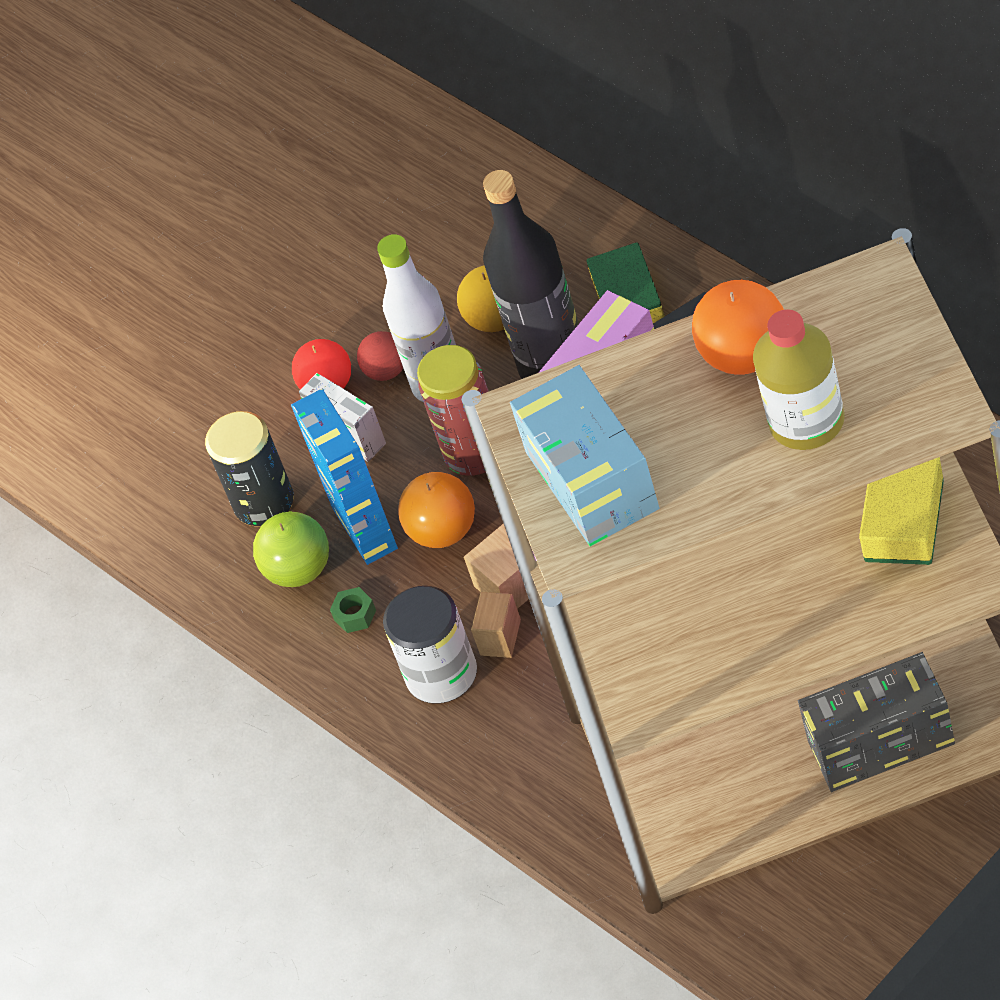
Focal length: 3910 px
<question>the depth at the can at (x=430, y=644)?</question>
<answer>12.5ft</answer>
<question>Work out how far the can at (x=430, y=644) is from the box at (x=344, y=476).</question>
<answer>0.7ft</answer>
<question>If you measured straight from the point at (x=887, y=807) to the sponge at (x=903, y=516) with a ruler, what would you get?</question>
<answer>1.1ft</answer>
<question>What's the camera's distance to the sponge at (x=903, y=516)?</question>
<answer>11.7ft</answer>
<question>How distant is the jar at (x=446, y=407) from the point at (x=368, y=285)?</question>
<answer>1.1ft</answer>
